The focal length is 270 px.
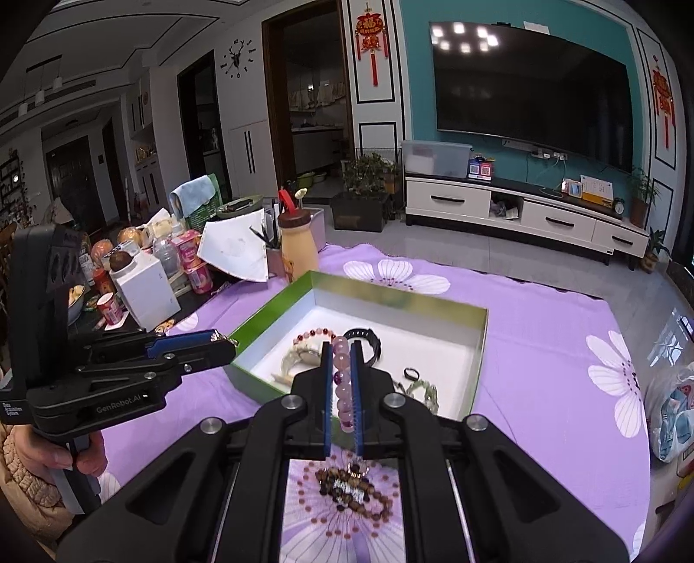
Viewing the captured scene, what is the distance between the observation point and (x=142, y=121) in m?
2.552

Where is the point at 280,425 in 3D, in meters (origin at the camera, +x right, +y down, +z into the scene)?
(-0.017, 0.040, 0.066)

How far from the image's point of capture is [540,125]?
4.106ft

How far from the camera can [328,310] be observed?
44.4cm

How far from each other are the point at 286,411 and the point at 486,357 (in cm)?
33.9

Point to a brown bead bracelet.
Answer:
(347, 487)

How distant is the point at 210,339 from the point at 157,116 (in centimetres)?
401.7

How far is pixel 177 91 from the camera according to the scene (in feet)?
8.206

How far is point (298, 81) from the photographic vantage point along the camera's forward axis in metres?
3.426

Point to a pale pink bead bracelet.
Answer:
(343, 390)

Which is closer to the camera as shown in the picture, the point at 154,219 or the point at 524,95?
the point at 154,219

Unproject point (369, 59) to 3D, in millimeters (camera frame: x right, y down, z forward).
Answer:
(211, -1775, 1571)

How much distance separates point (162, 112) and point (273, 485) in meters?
4.179

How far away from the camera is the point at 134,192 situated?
3.267 metres

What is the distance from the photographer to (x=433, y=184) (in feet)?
5.436

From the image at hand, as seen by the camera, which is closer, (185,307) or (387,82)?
(185,307)

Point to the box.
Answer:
(479,347)

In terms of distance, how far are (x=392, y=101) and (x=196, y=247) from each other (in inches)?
76.43

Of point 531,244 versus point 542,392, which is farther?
point 531,244

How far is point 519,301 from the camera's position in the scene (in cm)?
41.6
